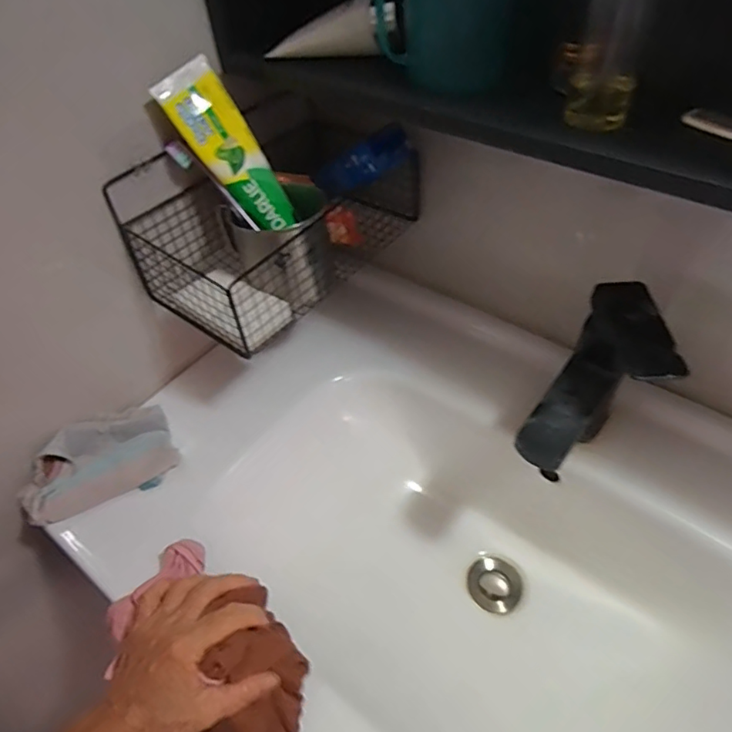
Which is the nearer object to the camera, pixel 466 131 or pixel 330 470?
pixel 466 131

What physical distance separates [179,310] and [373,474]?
10.90 inches

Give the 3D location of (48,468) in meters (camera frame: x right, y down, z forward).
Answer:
(-0.315, 0.102, 0.543)

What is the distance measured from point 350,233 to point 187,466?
11.37 inches

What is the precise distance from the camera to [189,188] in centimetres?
54.9

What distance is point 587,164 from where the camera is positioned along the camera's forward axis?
1.264 feet

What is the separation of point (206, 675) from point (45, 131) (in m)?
0.392

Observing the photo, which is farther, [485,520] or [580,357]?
[485,520]

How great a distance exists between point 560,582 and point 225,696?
350 millimetres

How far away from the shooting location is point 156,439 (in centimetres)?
56.6

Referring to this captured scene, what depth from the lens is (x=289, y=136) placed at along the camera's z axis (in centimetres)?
62.6

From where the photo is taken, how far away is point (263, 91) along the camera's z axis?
1.883ft

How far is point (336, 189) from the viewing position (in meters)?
0.540

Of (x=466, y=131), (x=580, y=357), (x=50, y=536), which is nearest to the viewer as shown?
(x=466, y=131)

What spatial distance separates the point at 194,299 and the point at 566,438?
1.124 ft

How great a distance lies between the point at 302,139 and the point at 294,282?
0.224 m

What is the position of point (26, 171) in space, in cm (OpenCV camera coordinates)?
(-25.7, -14.7, 41.5)

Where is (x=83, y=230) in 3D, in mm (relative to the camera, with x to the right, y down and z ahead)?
(-281, -135, 545)

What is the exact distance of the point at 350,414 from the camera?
2.052 ft

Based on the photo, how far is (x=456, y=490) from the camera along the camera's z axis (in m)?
0.638

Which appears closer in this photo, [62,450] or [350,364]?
[62,450]

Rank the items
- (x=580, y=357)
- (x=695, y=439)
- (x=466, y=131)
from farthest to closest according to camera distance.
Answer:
(x=695, y=439) → (x=580, y=357) → (x=466, y=131)

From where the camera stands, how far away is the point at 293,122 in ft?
2.023
